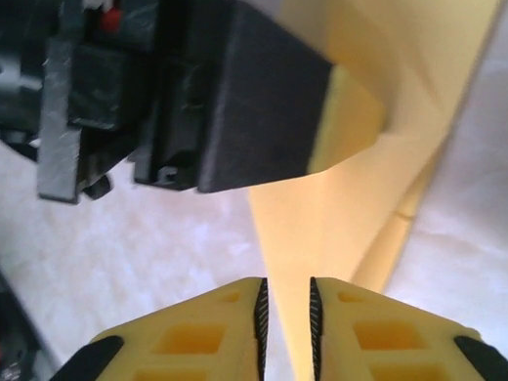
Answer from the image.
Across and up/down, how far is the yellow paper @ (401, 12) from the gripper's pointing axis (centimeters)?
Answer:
right 4.5 cm and up 5.6 cm
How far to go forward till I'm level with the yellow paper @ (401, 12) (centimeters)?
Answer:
9.1 cm
